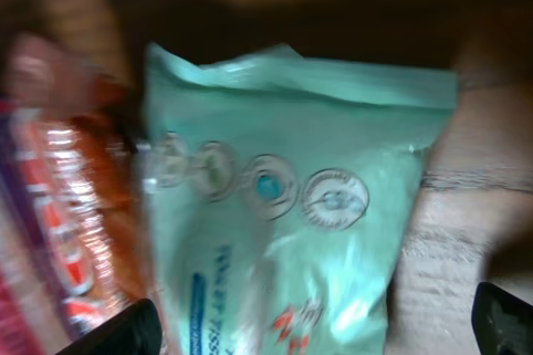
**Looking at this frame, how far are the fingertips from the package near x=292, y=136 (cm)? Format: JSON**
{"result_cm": 4.9}

